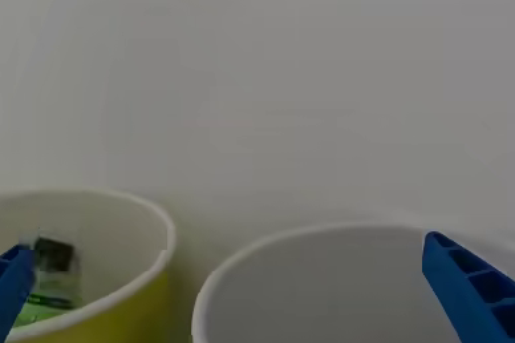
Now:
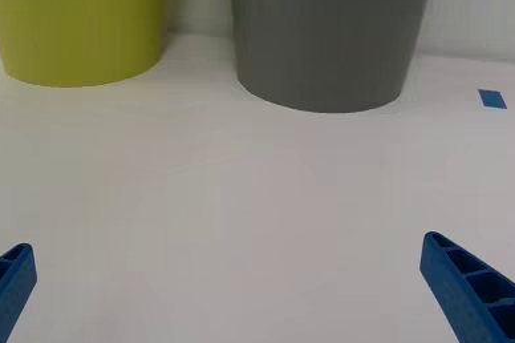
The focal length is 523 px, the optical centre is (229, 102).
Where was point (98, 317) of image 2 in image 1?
out of view
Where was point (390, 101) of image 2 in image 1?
out of view
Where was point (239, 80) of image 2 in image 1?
out of view
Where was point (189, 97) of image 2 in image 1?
out of view
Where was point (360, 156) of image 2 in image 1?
out of view
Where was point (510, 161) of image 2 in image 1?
out of view
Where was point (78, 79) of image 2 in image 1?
out of view
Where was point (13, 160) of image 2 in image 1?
out of view
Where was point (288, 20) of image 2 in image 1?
out of view
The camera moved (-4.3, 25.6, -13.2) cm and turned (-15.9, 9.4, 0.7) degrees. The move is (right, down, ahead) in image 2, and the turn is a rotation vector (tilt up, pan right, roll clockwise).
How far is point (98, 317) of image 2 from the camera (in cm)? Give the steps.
Match in image 1: out of view, so can't triangulate
Depth ≈ 24.0 cm
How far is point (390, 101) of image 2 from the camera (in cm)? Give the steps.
Match in image 1: out of view, so can't triangulate
Depth ≈ 45.5 cm
